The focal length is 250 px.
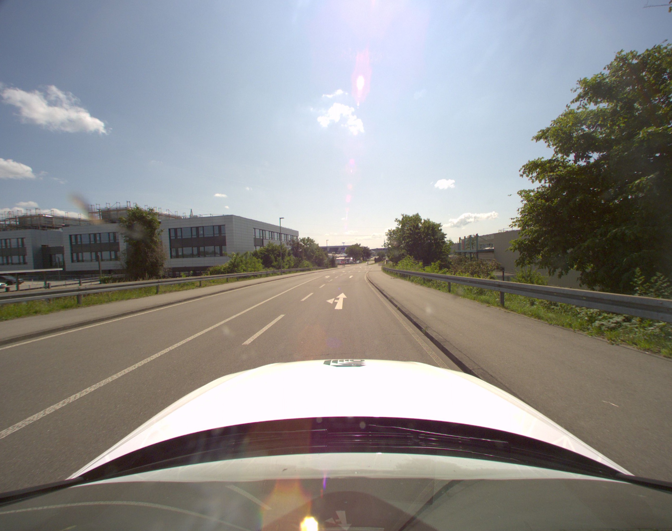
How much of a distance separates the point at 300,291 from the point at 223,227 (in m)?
45.0

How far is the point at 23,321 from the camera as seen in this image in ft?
22.7

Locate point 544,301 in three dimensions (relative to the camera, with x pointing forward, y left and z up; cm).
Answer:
(687, -556, -102)

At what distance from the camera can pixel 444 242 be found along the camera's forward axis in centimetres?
3161

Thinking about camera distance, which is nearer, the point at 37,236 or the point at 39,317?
the point at 39,317

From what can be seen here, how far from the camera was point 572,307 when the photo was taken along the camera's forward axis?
18.0ft

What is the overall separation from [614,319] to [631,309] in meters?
0.84

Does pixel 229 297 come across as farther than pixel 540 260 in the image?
Yes

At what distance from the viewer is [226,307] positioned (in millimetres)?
9137

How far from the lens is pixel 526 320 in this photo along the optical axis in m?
5.45

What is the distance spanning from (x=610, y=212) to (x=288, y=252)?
157 feet

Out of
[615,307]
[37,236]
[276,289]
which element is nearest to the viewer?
[615,307]

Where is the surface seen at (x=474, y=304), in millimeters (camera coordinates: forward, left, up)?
(7561, -4034, -1197)

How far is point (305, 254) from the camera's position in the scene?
6187cm

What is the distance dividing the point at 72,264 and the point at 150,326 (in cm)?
8118

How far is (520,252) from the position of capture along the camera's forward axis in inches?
367

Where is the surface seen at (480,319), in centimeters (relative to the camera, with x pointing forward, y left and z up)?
(586, -326, -126)

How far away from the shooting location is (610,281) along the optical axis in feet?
23.0

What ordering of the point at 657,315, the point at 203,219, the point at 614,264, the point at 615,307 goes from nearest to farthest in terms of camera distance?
the point at 657,315, the point at 615,307, the point at 614,264, the point at 203,219

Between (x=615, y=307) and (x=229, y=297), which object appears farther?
(x=229, y=297)

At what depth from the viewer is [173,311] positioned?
28.3 ft

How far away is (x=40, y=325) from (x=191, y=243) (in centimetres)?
5543

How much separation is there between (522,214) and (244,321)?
10.7m
